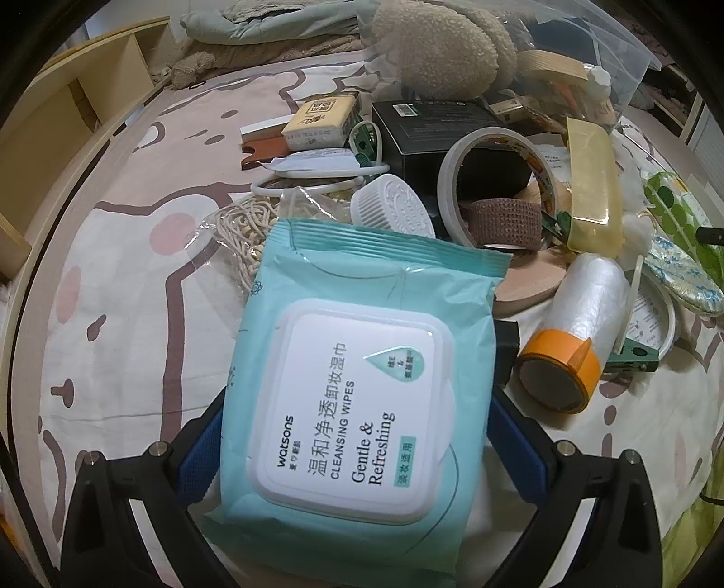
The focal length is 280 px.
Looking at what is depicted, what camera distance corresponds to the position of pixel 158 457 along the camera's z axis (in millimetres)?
57

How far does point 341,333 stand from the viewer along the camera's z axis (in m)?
0.089

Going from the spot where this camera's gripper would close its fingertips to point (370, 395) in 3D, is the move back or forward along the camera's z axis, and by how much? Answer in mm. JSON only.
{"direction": "back", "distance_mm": 51}

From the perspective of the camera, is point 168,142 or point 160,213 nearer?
point 160,213

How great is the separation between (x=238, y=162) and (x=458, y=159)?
0.192 metres

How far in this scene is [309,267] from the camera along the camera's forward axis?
0.102 metres

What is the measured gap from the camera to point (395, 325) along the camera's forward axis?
0.297 feet

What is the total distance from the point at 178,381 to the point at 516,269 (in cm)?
19.0

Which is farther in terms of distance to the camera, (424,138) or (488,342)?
(424,138)

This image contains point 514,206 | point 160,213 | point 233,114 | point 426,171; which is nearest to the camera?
point 514,206

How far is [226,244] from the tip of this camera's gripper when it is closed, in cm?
10.1

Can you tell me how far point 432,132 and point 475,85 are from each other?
0.353 feet

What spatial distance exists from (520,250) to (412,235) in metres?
0.082

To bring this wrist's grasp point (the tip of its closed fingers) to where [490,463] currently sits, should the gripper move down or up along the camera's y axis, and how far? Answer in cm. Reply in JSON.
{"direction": "down", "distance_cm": 3.2}

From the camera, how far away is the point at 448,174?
13.1cm

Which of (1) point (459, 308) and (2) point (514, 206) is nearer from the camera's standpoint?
(1) point (459, 308)

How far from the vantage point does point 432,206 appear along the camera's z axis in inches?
5.98

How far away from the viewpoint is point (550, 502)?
0.143 ft

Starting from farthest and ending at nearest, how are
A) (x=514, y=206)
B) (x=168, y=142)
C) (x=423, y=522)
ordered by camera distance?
(x=168, y=142)
(x=514, y=206)
(x=423, y=522)

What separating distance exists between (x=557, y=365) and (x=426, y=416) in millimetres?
59

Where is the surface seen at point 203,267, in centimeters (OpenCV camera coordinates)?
(-9.8, -2.7, 15.4)

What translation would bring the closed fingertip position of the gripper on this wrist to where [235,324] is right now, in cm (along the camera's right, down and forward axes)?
(-6.4, -2.7, 0.3)

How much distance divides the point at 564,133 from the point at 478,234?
0.155 metres

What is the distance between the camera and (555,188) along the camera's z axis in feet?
0.445

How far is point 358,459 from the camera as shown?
7.0 centimetres

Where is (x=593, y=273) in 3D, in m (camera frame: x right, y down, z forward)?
(0.119, -0.018, 0.103)

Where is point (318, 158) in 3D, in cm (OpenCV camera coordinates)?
(-2.8, -10.2, 16.6)
